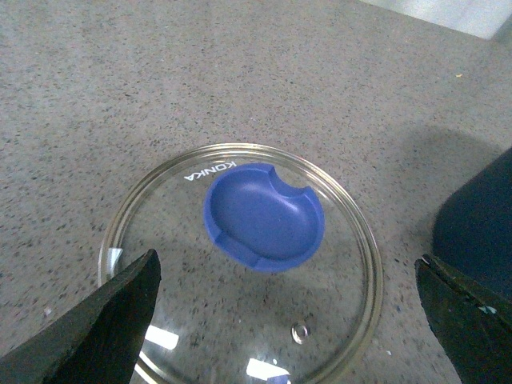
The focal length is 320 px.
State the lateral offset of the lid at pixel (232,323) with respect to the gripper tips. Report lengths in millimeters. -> 21 to the left
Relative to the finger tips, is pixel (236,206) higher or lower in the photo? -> higher
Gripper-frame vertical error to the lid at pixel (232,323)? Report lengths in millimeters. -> 76 down
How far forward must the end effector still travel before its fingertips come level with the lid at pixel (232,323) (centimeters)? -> 3.8
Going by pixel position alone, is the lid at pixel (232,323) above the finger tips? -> no
